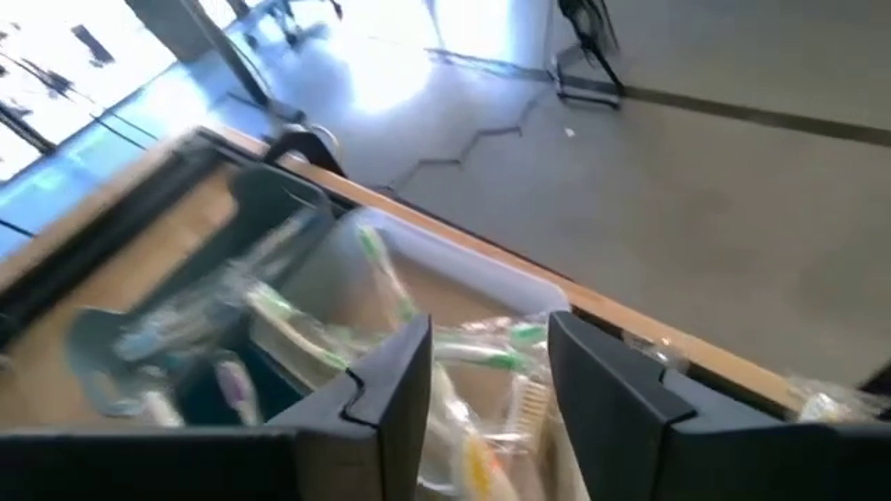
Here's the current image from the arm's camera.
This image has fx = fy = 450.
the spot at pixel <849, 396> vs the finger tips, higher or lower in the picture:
lower
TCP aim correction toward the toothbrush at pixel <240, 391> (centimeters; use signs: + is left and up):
14.2, -12.2
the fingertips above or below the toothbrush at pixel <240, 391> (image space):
above
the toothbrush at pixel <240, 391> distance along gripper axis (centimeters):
13.1
